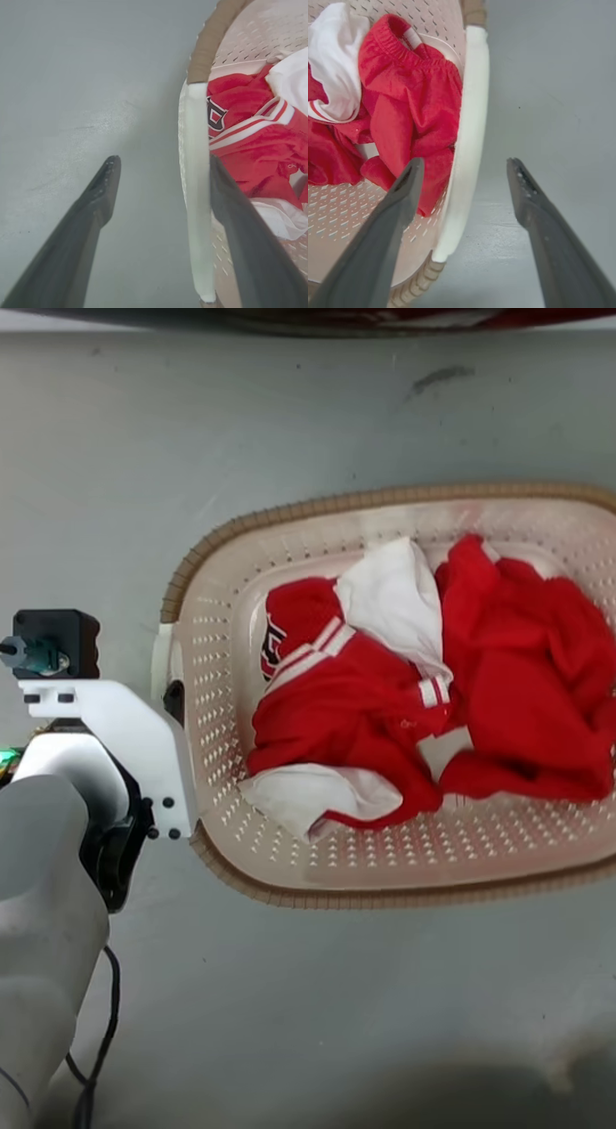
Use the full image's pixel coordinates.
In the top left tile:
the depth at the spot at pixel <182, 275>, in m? 0.304 metres.
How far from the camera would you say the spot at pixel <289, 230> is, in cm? 20.2 centimetres.
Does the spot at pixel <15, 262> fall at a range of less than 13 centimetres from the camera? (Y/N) N.
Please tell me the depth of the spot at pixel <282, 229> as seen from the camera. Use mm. 200 millimetres.
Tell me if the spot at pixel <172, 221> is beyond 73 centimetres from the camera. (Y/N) N.
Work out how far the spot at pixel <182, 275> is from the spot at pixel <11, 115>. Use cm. 32.3 centimetres.
